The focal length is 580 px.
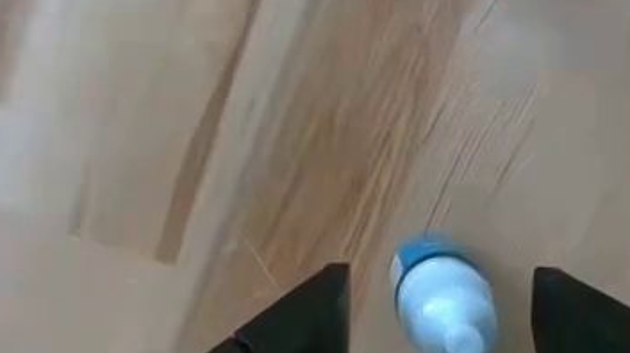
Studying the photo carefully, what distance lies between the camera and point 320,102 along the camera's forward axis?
0.133m

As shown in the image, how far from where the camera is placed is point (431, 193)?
13.1 cm

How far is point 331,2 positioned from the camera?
5.19 inches

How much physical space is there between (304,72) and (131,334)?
73 mm

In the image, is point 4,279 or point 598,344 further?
point 4,279

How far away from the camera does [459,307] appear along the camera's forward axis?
90 mm

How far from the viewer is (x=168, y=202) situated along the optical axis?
0.137 metres

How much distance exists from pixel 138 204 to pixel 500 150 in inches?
3.29

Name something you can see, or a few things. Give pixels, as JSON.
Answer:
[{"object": "blue label", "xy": [434, 248]}]

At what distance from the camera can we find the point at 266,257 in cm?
13.6

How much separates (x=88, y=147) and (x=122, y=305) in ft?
0.121

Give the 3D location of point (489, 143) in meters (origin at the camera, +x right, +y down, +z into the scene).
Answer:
(0.040, -0.008, 0.129)

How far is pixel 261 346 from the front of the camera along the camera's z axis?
0.073 metres

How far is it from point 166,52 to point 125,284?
0.054 metres

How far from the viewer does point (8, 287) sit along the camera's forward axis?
0.466 feet

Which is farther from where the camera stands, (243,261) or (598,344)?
(243,261)

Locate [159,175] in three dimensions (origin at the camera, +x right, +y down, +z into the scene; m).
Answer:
(-0.034, 0.000, 0.137)
